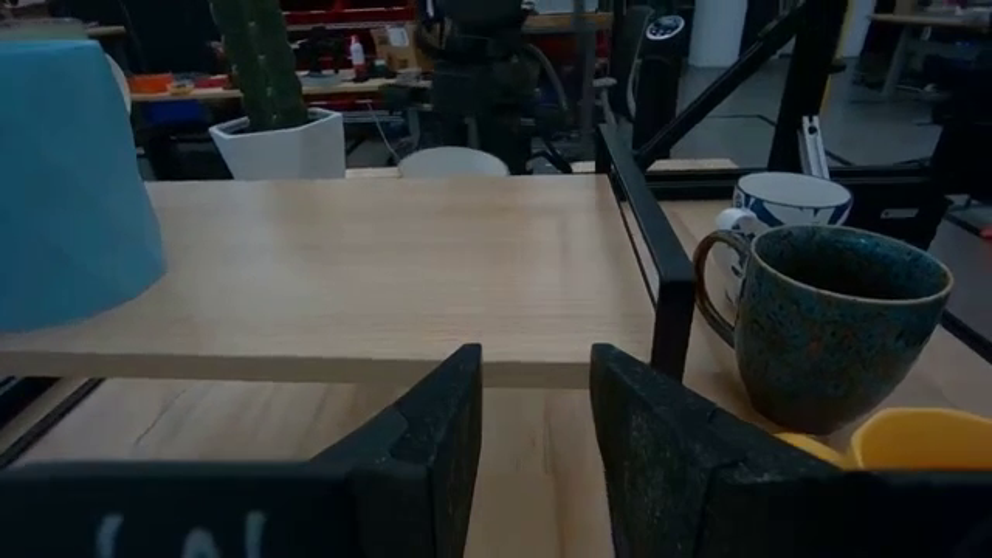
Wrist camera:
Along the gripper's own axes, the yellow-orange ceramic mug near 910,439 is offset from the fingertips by sixteen centimetres to the right, eight centimetres down and eight centimetres forward.
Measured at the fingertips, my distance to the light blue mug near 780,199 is thirty-six centimetres.
